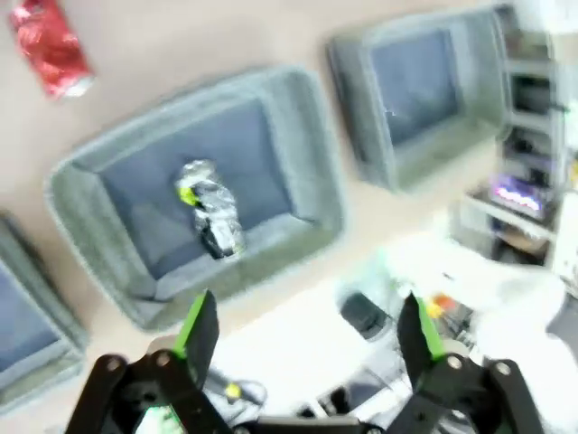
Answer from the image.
distance from camera to pixel [96, 211]:
32 cm
range to pixel [498, 323]:
49 cm
Euclidean distance pixel [469, 240] to pixel [295, 143]:
212 cm
pixel [469, 240] or pixel [295, 143] in front:
Pixel [295, 143]
sensor-to-pixel [142, 335] distance:
42 cm
dist pixel [389, 255] to pixel [142, 335]:
58 cm
